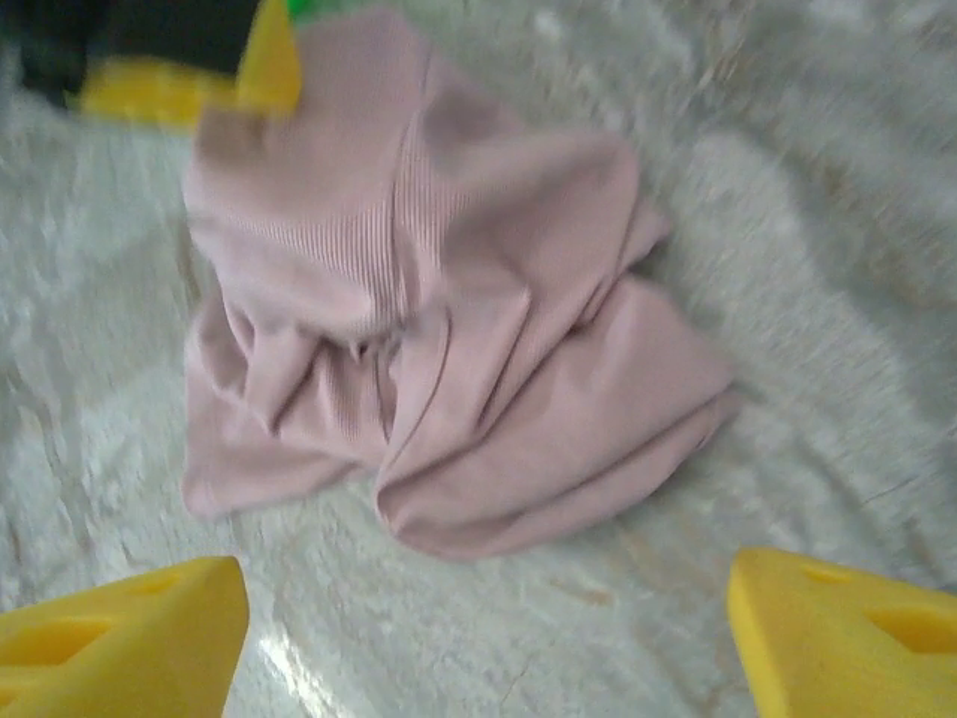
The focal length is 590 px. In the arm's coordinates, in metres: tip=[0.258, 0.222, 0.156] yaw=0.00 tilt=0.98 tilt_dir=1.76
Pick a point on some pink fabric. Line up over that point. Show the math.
Pink fabric: at (423, 325)
Going straight down, the gripper lands at: (594, 636)
Error right in the picture ≈ -0.049 m
Error up in the picture ≈ 0.111 m
Picture right, in the arm's axes = (cos(yaw), sin(yaw)) = (cos(0.00), sin(0.00)) = (1.000, 0.000)
Picture up, in the arm's axes = (-sin(yaw), cos(yaw)) = (0.000, 1.000)
Move = error right × picture right + error up × picture up = -0.049 × (1.000, 0.000) + 0.111 × (0.000, 1.000) = (-0.049, 0.111) m
New position = tip + move = (0.258, 0.222) + (-0.049, 0.111) = (0.209, 0.333) m
Length of the move = √((-0.049)² + 0.111²) = 0.121 m
Lined up before moving (within 0.02 m)? 0.121 ≥ 0.02, so no
